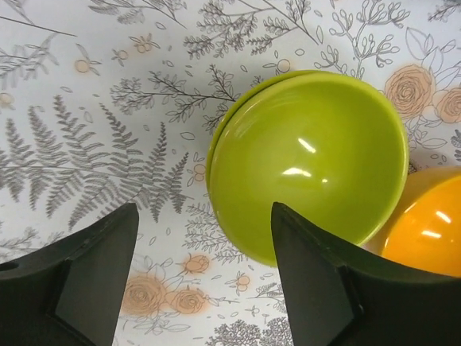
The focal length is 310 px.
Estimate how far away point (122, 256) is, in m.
0.122
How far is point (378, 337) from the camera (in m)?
0.060
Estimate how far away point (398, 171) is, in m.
0.173
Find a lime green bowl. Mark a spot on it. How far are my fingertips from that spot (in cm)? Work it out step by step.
Where the fingertips would meet: at (204, 210), depth ≈ 14.9 cm
Lime green bowl: at (313, 141), depth ≈ 19.8 cm
Ahead = object depth - fingertip depth = 19.8 - 14.9 = 4.9 cm
Right of the fingertips ≈ 6.9 cm
Down from the fingertips ≈ -3.7 cm
Total distance = sqrt(ahead^2 + right^2 + down^2) = sqrt(4.9^2 + 6.9^2 + (-3.7)^2) = 9.2 cm
